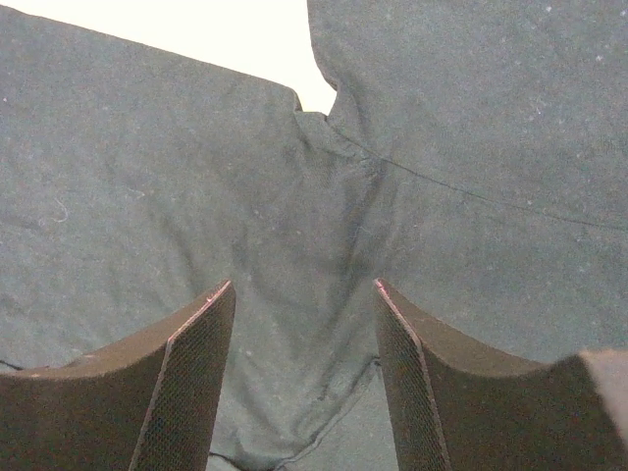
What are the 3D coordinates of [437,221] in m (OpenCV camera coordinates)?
(0.064, -0.009, 0.205)

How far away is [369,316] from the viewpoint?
21.9 cm

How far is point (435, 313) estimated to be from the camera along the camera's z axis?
0.213 metres

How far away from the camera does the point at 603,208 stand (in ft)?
0.625

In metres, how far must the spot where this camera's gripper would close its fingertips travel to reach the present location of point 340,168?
0.085

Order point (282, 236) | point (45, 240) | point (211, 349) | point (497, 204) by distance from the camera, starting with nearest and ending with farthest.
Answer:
point (211, 349) → point (497, 204) → point (282, 236) → point (45, 240)

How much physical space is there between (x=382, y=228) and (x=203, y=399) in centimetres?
13.2

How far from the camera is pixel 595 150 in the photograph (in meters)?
0.187

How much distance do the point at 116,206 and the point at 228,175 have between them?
0.076 m

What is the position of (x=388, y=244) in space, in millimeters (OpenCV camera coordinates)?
(39, 4, 211)

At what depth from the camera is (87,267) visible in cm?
24.5

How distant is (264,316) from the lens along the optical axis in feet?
0.755

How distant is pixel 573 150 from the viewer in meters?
0.188

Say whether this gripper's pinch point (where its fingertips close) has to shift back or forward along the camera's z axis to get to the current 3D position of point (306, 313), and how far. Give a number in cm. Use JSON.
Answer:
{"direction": "forward", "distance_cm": 7.6}

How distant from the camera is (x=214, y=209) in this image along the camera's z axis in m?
0.225

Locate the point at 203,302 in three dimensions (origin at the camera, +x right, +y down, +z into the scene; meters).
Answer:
(-0.035, 0.020, 0.120)

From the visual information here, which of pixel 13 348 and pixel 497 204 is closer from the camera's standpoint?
pixel 497 204

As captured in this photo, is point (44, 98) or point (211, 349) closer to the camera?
point (211, 349)

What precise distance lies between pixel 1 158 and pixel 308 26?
0.689 ft

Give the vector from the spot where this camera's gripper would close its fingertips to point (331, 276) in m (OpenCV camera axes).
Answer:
(0.014, 0.002, 0.070)

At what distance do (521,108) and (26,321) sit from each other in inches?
13.07

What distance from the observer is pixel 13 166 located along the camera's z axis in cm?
24.2

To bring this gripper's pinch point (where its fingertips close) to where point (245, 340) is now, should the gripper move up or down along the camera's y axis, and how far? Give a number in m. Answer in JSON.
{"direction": "down", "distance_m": 0.043}

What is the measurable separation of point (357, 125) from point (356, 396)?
0.514 ft

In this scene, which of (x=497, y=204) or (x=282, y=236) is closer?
(x=497, y=204)

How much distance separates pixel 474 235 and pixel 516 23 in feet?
0.346

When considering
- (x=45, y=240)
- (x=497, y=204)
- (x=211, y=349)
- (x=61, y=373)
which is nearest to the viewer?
(x=61, y=373)
